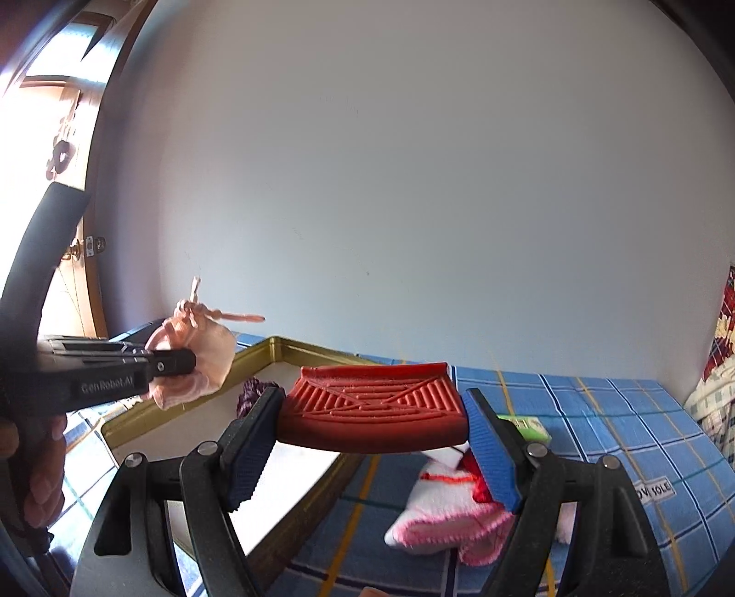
Input: Estimate how far from the lens the spot at pixel (223, 185) is.
Output: Approximately 449 mm.
Input: Estimate how far from the lens the spot at pixel (228, 440) is.
Output: Approximately 73 mm.
Input: Estimate how far from the lens the spot at pixel (309, 197) is.
Output: Approximately 423 mm.
Input: Estimate how far from the lens the spot at pixel (522, 354) is.
Output: Approximately 412 mm.
